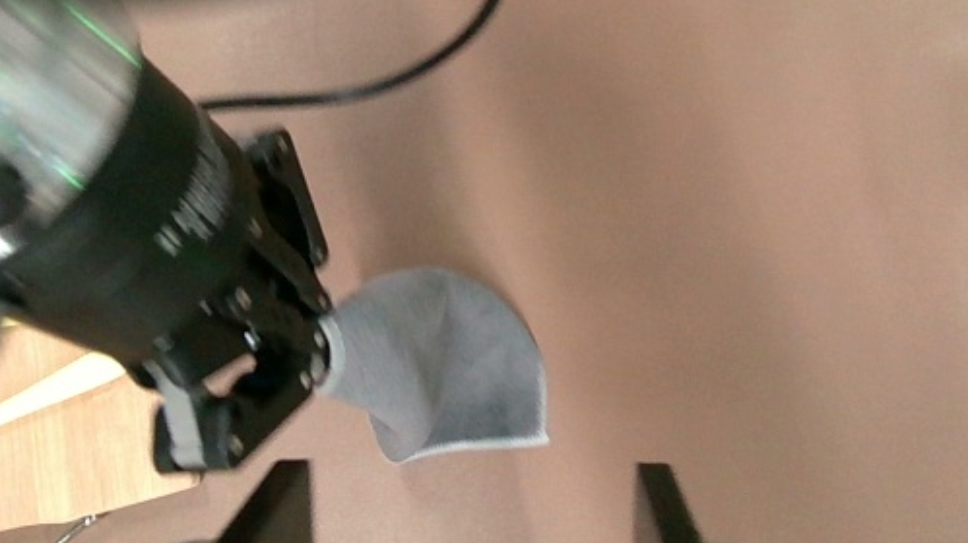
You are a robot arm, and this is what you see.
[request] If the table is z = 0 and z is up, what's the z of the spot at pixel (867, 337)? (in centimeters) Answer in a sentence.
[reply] Its height is 0.0 cm.
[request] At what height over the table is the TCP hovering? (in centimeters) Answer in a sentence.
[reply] The tips are 35.8 cm up.
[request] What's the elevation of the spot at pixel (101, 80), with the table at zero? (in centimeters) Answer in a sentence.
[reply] It's 35.5 cm up.
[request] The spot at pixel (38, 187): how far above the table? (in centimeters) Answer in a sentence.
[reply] It's 35.3 cm up.
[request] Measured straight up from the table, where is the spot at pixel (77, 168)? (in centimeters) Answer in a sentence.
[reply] Its height is 35.0 cm.
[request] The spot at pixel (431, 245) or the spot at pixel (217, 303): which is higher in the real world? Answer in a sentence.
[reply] The spot at pixel (217, 303) is higher.
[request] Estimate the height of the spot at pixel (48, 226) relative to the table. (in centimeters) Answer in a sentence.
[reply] Its height is 34.7 cm.
